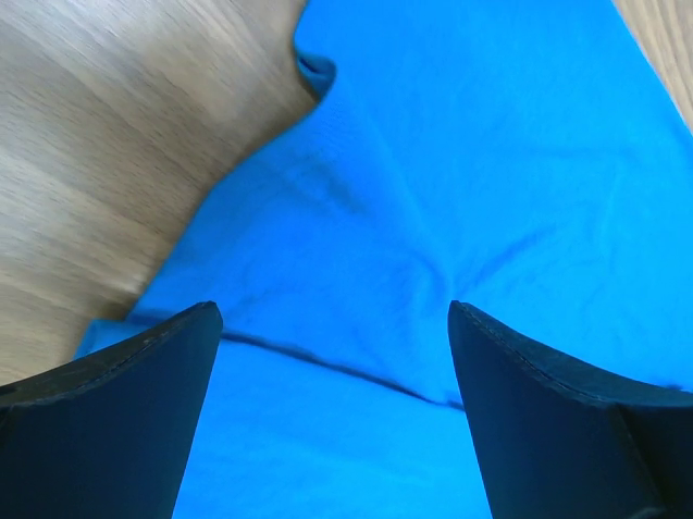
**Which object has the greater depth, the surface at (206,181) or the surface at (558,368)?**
the surface at (206,181)

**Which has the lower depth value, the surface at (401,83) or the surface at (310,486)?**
the surface at (401,83)

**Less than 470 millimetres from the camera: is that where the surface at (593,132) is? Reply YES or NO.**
YES

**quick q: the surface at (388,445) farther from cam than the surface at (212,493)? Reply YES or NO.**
YES

